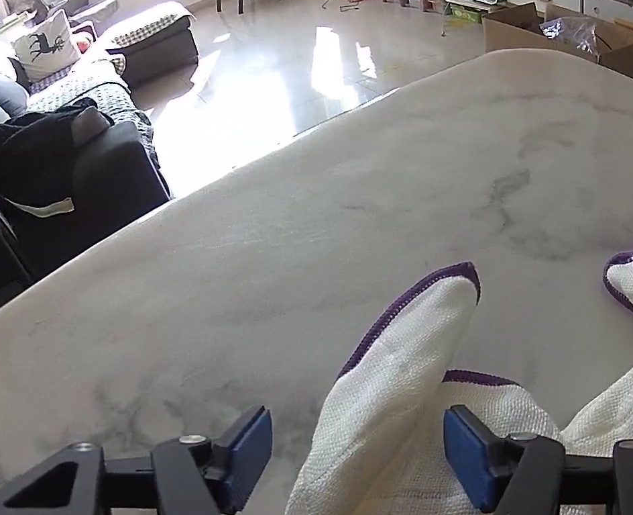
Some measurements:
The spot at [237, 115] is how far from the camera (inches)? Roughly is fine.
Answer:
87 in.
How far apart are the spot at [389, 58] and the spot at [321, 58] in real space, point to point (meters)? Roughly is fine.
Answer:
0.39 m.
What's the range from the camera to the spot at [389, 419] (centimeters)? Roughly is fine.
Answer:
15 cm.
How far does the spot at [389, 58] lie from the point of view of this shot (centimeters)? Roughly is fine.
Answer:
234 cm.
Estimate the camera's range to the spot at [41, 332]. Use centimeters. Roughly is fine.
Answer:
29 cm.
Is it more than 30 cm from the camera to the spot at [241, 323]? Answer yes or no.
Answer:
No.
